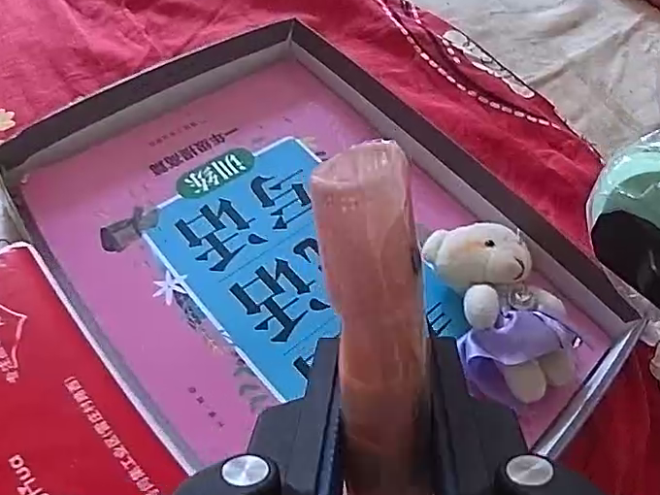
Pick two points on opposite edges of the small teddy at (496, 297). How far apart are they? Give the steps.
Actual size ≈ 9.5 cm
Endpoints: (464, 227), (541, 397)
Size in the image = √((541 - 464)² + (397 - 227)²) = 187 px
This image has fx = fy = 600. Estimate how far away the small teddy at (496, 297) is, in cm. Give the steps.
Distance = focal length · actual size / size in the image = 600 · 9.5 / 187 = 30.5 cm
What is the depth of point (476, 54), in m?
0.448
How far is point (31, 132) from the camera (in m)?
0.286
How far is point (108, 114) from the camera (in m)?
0.325
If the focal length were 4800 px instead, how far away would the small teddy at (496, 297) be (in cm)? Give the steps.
Distance = focal length · actual size / size in the image = 4800 · 9.5 / 187 = 243.9 cm
